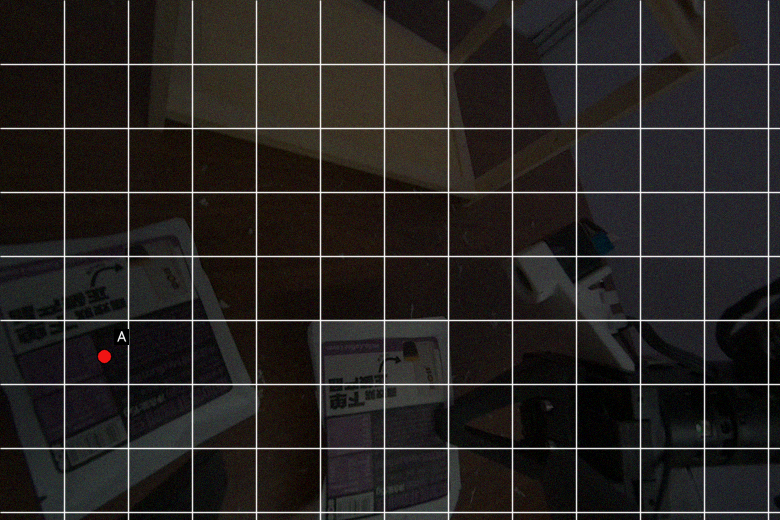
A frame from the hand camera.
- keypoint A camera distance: 17.0 cm
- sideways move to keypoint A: left by 13.8 cm
